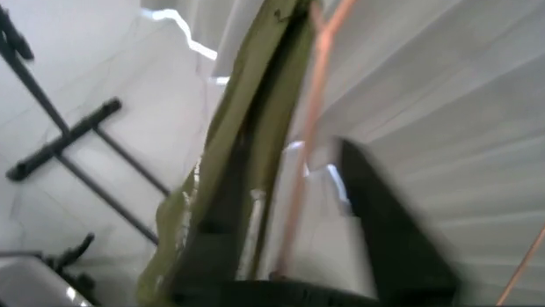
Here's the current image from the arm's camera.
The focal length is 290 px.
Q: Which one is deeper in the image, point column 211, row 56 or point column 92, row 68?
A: point column 211, row 56
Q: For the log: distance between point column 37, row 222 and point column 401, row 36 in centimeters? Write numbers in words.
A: one hundred sixteen centimetres
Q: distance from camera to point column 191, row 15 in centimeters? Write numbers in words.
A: one hundred fourteen centimetres
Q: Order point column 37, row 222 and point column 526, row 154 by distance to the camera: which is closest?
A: point column 526, row 154
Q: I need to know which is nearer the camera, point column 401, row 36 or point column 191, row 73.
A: point column 401, row 36
